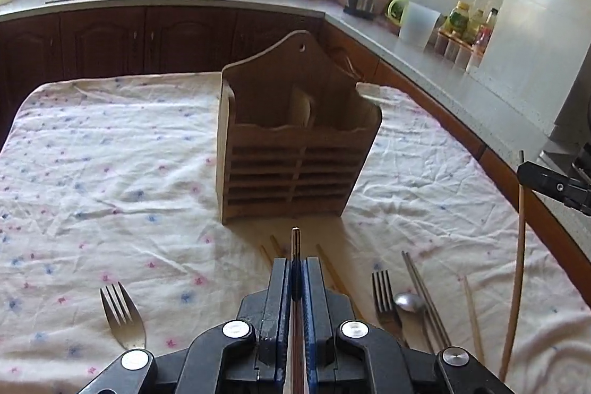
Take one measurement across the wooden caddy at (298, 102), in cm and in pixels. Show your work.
True size ≈ 19.4 cm
Edges: (298, 30), (298, 216)
Apparent size = 216 - 30 = 186 px
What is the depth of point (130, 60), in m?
1.116
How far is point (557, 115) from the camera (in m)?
0.663
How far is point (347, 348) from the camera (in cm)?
7.1
